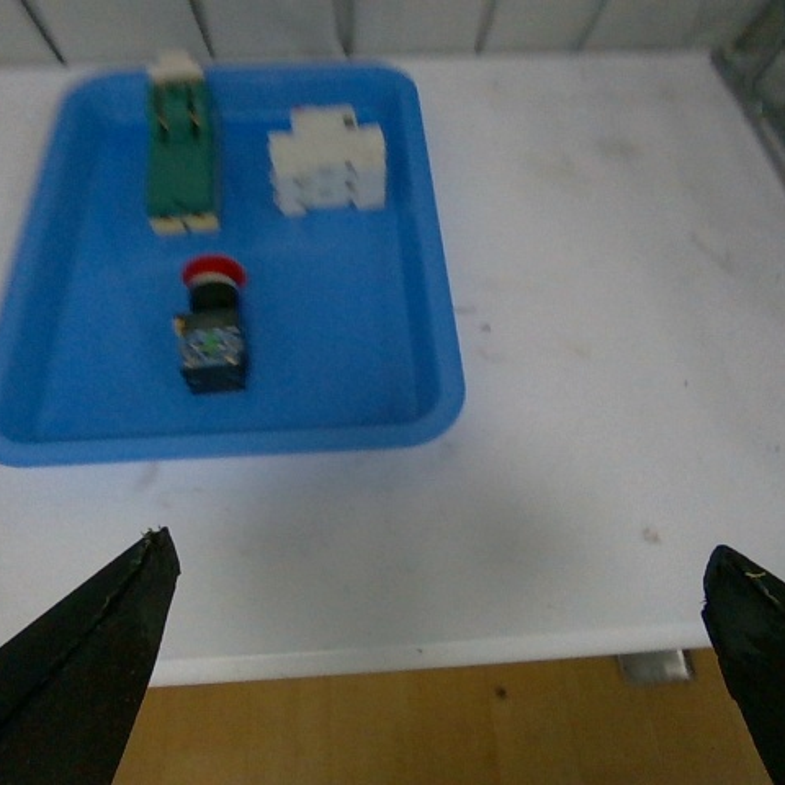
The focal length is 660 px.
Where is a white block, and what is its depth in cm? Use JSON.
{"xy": [327, 161], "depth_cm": 41.2}
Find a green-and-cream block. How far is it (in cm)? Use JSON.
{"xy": [180, 149], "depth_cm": 42.5}
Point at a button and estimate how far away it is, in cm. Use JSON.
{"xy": [213, 327], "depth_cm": 34.8}
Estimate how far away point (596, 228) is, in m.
0.440
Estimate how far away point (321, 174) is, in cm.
41.8
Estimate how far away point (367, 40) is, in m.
0.505
